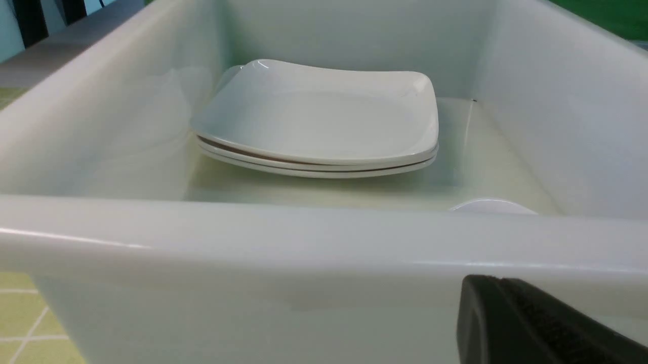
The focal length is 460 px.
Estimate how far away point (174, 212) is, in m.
0.155
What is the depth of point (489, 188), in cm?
44.1
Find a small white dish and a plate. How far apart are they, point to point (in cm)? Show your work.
Small white dish: pixel (295, 112), depth ≈ 51.5 cm
Plate: pixel (401, 170), depth ≈ 41.0 cm
Difference in the image plane ≈ 12.3 cm
Depth difference = 51.5 - 41.0 = 10.5 cm
Distance = sqrt(difference in the image plane^2 + depth difference^2) = sqrt(12.3^2 + 10.5^2) = 16.2 cm
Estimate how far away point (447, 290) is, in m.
0.140
